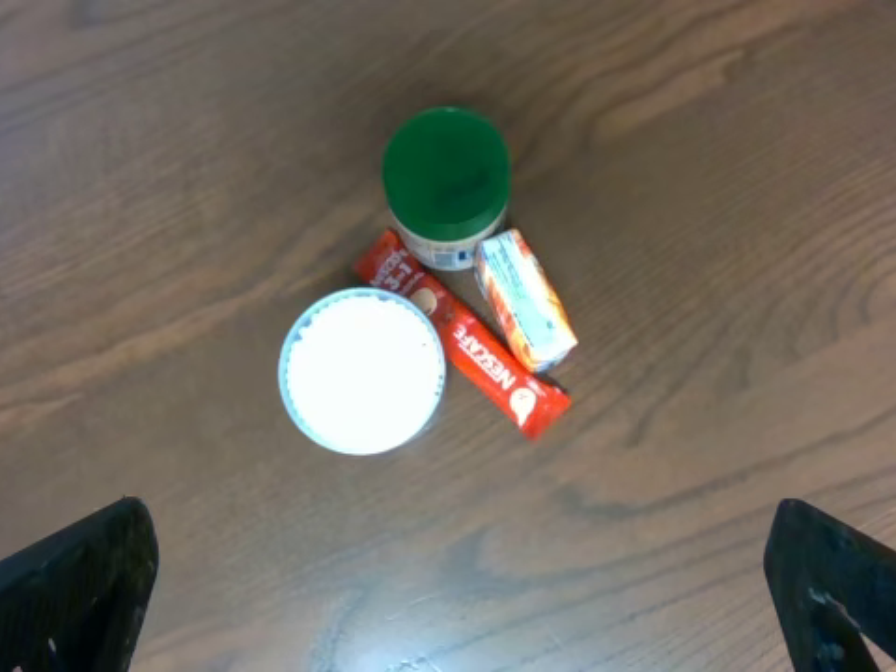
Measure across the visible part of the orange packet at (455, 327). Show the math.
Physical size ≈ 15.3 cm
Endpoints: (372, 248), (553, 421)
Size in pixels = √((553 − 372)² + (421 − 248)²) = 250 px
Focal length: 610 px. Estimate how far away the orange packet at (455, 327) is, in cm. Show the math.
Depth = focal length × physical size ÷ size in pixels = 610 × 15.3 ÷ 250 = 37.3 cm
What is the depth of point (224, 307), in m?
0.384
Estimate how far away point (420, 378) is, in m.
0.287
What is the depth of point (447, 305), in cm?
36.4
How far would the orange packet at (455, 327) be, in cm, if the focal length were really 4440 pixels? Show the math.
Depth = focal length × physical size ÷ size in pixels = 4440 × 15.3 ÷ 250 = 271.7 cm
